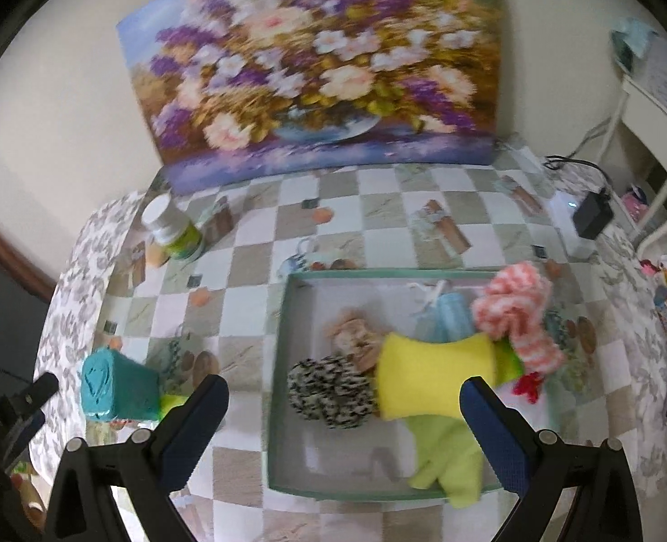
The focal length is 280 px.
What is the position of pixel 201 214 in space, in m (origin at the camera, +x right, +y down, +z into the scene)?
(-0.227, -0.100, 0.436)

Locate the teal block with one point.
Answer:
(118,387)

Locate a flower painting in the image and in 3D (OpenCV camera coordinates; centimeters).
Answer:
(318,79), at (-2.4, -28.3, 33.9)

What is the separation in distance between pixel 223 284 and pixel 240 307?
4.8cm

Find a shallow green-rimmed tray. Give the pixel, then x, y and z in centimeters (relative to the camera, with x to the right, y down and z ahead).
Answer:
(277,383), at (-5.6, 11.1, 25.5)

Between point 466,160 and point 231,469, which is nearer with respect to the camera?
point 231,469

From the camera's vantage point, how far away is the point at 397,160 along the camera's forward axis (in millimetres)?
430

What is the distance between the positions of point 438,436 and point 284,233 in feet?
1.030

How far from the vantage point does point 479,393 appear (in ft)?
0.276

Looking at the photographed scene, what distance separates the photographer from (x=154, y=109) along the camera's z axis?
346mm

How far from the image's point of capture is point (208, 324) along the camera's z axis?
1.066ft

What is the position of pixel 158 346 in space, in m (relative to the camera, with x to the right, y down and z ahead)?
(-0.242, 0.098, 0.317)

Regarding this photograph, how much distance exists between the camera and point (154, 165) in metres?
0.505

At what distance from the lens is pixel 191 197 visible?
1.541 feet

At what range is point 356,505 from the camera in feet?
0.646

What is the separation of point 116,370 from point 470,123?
23.25 inches

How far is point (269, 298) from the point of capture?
33.3 centimetres

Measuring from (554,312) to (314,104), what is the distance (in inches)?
17.40

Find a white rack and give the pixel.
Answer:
(655, 121)

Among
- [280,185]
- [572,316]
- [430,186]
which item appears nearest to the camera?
[572,316]

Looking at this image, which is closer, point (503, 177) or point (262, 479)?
point (262, 479)

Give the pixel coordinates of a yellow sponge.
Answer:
[431, 374]

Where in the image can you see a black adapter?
(592, 213)
